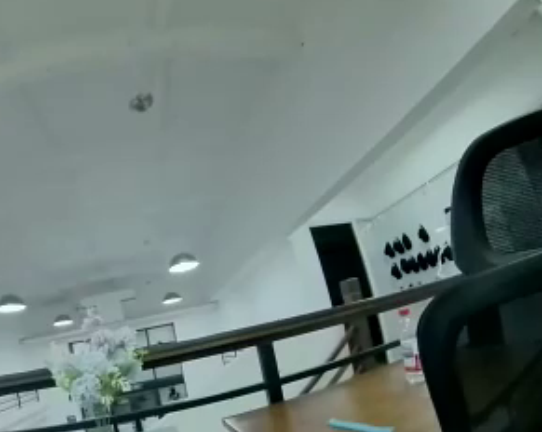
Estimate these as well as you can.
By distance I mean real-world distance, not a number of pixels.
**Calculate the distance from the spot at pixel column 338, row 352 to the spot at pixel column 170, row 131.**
300 centimetres

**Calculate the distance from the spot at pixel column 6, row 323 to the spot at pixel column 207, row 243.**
505 centimetres

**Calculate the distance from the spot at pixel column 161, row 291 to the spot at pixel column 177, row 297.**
42 centimetres

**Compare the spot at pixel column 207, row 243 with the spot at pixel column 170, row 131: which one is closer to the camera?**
the spot at pixel column 170, row 131

